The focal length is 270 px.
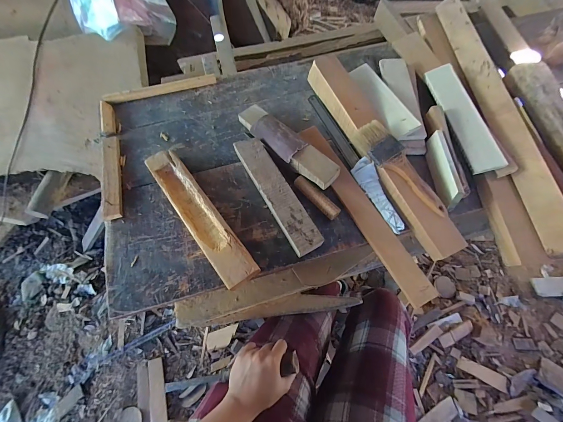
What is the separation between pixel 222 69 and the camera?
58.9cm

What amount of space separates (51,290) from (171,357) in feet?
1.86

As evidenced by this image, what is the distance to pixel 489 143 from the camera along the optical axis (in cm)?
43.2

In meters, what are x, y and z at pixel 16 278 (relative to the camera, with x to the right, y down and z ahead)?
(-1.120, 0.285, 1.122)

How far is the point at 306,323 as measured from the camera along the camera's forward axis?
503 millimetres

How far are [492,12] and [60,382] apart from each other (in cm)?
166.2

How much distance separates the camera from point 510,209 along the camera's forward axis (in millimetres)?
412

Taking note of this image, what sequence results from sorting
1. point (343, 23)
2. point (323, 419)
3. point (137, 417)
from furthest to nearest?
point (343, 23), point (137, 417), point (323, 419)

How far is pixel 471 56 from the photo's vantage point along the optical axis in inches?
20.71

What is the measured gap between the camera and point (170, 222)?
43.1 cm

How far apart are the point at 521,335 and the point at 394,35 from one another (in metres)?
1.12

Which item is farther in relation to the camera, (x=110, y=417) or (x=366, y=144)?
(x=110, y=417)

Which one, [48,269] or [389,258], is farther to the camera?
[48,269]

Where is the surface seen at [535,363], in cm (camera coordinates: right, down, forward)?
(87.8, 52.8, 92.0)

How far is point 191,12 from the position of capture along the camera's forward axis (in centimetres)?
122.0

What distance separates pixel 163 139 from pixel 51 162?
807 millimetres

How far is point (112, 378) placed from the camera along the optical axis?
922 mm

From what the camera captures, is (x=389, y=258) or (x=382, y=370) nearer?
(x=389, y=258)

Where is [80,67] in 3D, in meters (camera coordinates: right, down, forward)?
(-0.727, -0.520, 0.961)

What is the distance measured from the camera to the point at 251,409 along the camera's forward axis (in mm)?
395

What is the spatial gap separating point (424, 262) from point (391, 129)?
851 mm

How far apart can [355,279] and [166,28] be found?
4.136 feet

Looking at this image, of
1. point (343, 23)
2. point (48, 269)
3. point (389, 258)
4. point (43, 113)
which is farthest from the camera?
point (343, 23)
